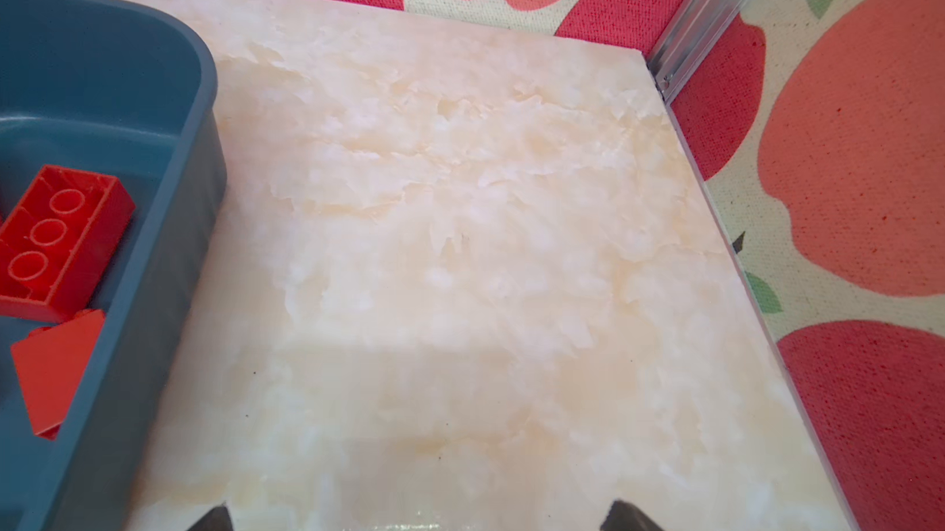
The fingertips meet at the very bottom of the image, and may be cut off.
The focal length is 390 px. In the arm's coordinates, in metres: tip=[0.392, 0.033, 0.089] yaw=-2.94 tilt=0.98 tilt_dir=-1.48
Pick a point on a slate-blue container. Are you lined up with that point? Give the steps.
Slate-blue container: pixel (30, 71)
Where the gripper would land if lowered straight down: (389, 529)
Gap right in the image ~ -0.190 m
Gap up in the image ~ 0.191 m
Image right, in the arm's axes = (cos(yaw), sin(yaw)) = (cos(-2.94), sin(-2.94)) = (-0.980, -0.200)
Image up, in the arm's axes = (-sin(yaw), cos(yaw)) = (0.200, -0.980)
Move = gap right * image right + gap up * image up = -0.190 * (-0.980, -0.200) + 0.191 * (0.200, -0.980) = (0.224, -0.149) m
Target = tip + move = (0.392, 0.033) + (0.224, -0.149) = (0.616, -0.116) m
Length of the move = sqrt(0.224**2 + (-0.149)**2) = 0.269 m
Lined up (within 0.02 m)? 0.269 >= 0.02, so no
